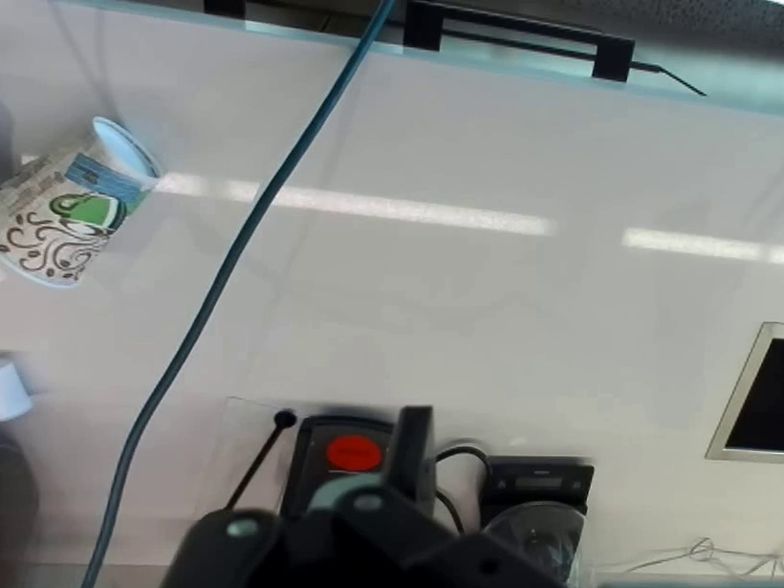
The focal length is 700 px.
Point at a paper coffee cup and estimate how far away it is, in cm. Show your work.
Pixel: (51, 216)
Edges: (5, 265), (133, 137)
Apparent size = sqrt((133 - 5)**2 + (265 - 137)**2) = 181 px
Real size ~ 13.0 cm
Depth = focal length * real size / apparent size = 700 * 13.0 / 181 = 50.3 cm
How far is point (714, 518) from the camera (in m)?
0.902
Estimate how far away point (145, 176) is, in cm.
52.7
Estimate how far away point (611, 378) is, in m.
0.755
